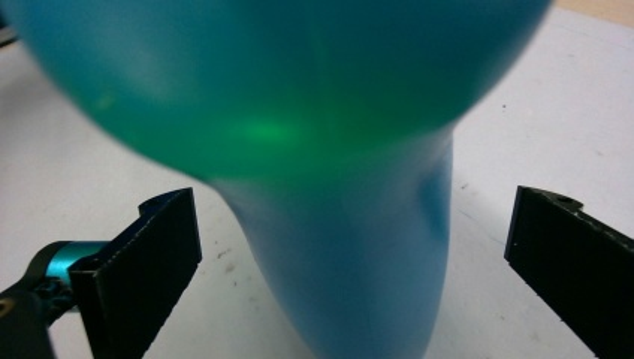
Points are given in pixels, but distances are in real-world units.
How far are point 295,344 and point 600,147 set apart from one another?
19.4cm

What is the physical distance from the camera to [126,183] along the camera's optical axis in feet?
0.752

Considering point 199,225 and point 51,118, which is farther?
point 51,118

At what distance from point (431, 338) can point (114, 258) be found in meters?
0.124

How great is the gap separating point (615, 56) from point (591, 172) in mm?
109

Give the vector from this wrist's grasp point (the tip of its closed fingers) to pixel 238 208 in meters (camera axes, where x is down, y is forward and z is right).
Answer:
(0.010, 0.073, -0.053)

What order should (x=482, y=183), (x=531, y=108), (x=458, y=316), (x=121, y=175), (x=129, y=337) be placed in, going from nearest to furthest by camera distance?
(x=129, y=337), (x=458, y=316), (x=482, y=183), (x=531, y=108), (x=121, y=175)

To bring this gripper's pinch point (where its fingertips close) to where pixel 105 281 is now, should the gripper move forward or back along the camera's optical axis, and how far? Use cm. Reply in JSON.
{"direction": "back", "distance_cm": 5.3}

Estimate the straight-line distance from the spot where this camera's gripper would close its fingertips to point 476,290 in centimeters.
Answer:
8.5

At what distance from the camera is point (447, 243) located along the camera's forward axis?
164 mm

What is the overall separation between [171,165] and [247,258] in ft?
0.305

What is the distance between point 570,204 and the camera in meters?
0.079

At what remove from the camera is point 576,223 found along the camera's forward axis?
7.3cm

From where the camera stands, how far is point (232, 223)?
192 mm

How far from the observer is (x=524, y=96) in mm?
213

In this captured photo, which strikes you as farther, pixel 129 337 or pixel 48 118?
pixel 48 118

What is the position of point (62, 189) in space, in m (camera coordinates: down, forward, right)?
(0.008, 0.237, -0.187)

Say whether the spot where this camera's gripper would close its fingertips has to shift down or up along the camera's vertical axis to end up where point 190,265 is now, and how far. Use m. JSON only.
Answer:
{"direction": "down", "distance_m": 0.018}

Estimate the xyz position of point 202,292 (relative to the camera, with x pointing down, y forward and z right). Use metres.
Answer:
(0.059, 0.169, -0.060)

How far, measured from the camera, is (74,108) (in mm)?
305

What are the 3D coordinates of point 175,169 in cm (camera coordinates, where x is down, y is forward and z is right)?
(-0.6, 22.5, -9.7)

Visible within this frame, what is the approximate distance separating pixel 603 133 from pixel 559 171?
40 mm

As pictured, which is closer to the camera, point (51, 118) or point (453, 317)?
point (453, 317)

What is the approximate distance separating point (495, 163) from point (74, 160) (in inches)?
11.95

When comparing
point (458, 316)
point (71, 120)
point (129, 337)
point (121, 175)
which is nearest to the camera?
point (129, 337)

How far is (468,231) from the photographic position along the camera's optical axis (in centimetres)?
16.4

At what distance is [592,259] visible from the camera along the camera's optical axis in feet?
0.225
